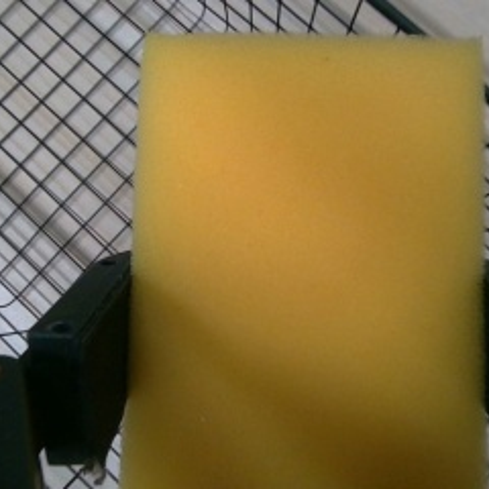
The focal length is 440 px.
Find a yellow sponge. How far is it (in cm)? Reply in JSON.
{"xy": [308, 265], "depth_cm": 8.1}
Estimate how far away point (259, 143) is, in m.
0.082
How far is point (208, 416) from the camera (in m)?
0.080
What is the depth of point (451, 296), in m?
0.082
